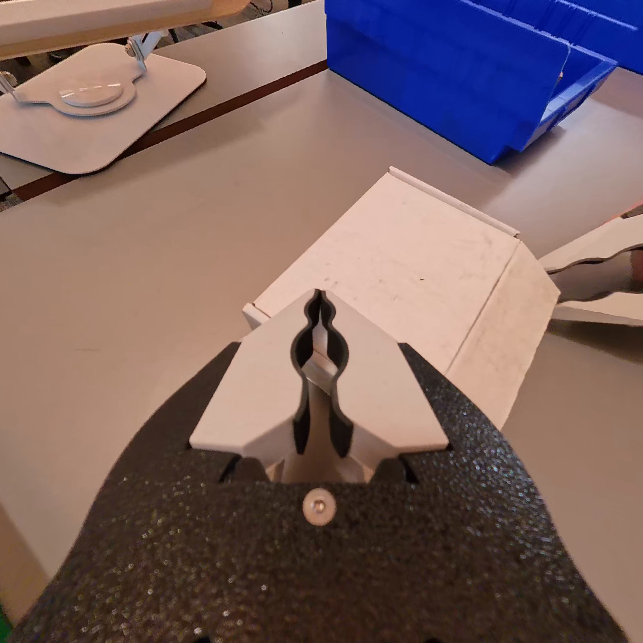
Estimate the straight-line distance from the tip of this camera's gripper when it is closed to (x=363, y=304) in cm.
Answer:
2.4

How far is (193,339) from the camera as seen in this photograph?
0.193 meters

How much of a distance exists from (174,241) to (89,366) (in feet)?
0.373

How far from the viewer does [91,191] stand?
248mm

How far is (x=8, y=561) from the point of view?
0.446 ft

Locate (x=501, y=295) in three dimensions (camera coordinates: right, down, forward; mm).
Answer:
(109, -15, 163)

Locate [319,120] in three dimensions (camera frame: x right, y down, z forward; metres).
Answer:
(-0.002, -0.238, 0.319)

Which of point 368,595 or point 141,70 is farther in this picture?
point 141,70

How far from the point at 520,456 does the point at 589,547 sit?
0.171ft

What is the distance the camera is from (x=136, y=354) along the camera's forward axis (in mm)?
186

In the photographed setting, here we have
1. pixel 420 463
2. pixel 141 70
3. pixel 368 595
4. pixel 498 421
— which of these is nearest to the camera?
pixel 368 595

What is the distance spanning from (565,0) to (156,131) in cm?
49.4

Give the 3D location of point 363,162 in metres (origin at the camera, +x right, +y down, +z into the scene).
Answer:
(0.045, -0.171, 0.290)

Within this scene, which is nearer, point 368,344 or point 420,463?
point 420,463

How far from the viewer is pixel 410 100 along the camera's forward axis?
31.8 cm

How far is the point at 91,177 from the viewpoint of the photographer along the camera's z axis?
0.256 m

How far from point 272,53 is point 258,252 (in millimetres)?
354

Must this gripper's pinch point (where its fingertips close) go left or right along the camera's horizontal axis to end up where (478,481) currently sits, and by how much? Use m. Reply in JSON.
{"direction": "right", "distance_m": 0.034}

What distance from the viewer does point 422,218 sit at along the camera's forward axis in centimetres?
18.2

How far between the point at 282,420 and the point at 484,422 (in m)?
0.052

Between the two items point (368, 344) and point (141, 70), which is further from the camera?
point (141, 70)

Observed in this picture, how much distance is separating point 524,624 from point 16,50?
0.355 meters

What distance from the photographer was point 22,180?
0.814 ft

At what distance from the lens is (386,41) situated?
295mm

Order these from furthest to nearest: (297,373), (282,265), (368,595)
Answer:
(282,265) > (297,373) > (368,595)

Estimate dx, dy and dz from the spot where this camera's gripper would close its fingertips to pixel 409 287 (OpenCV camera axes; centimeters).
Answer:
(5.2, -0.6, 0.6)

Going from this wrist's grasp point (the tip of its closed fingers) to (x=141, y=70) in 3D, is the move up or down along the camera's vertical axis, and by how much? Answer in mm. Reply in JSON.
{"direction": "up", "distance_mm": 287}
